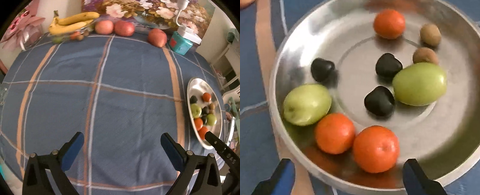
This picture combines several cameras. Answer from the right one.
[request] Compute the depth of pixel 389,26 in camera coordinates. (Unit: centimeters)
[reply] 20.6 cm
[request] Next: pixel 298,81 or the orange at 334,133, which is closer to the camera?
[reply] The orange at 334,133
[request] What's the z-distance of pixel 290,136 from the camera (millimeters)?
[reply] 164 mm
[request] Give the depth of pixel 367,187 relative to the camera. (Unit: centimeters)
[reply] 14.1 cm
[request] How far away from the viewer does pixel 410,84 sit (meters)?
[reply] 0.169 m
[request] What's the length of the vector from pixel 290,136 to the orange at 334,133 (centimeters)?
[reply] 4.0 cm
